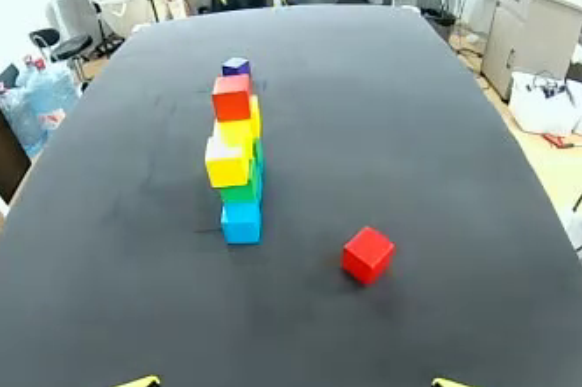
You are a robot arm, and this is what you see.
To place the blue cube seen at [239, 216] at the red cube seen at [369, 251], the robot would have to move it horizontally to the right in the image.
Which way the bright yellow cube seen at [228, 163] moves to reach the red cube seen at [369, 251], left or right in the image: right.
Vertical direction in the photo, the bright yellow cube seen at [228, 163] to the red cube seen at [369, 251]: down.
